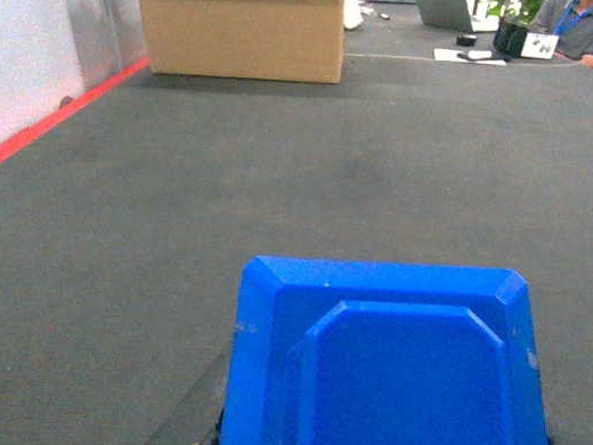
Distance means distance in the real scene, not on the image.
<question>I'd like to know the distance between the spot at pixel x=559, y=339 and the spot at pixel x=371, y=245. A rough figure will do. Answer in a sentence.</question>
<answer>The distance from the spot at pixel x=559, y=339 to the spot at pixel x=371, y=245 is 21 cm.</answer>
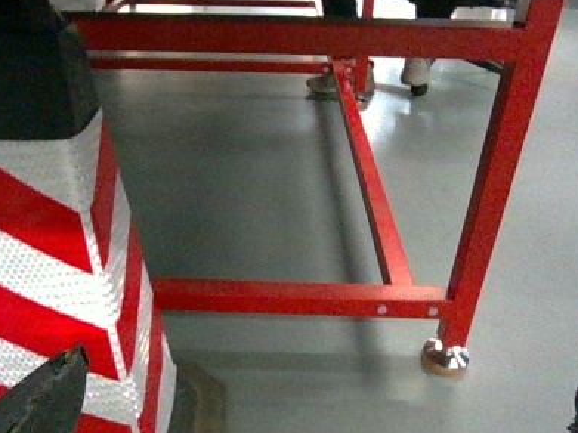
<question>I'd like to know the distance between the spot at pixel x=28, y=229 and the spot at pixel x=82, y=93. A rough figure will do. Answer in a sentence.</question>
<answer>The distance from the spot at pixel x=28, y=229 to the spot at pixel x=82, y=93 is 14 cm.</answer>
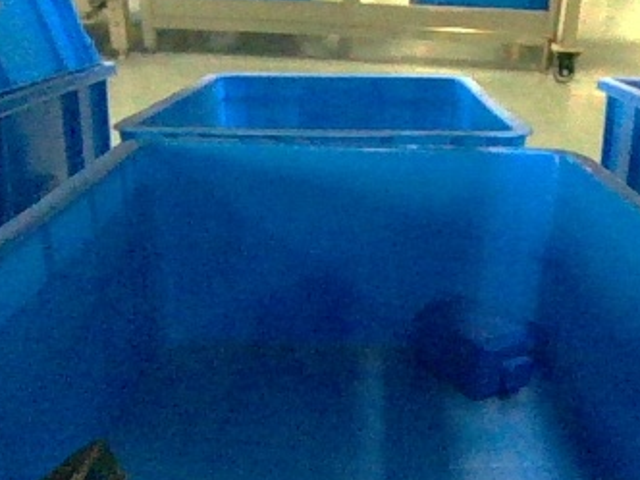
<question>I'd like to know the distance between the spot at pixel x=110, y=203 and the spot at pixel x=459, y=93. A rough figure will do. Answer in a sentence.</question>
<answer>The distance from the spot at pixel x=110, y=203 to the spot at pixel x=459, y=93 is 55 cm.</answer>
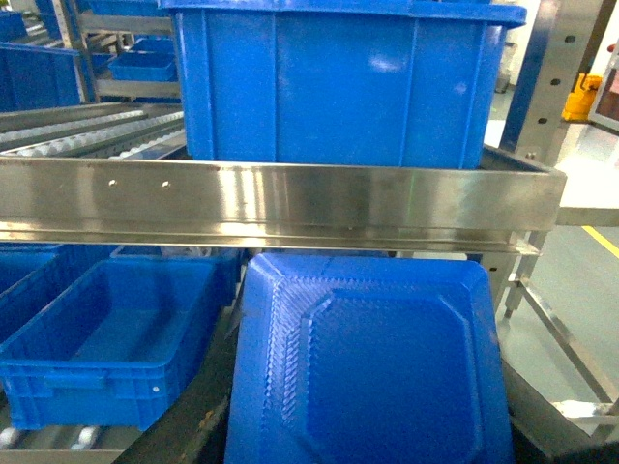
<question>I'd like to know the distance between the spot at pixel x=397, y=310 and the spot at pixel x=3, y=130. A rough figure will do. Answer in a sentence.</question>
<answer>The distance from the spot at pixel x=397, y=310 to the spot at pixel x=3, y=130 is 105 cm.</answer>
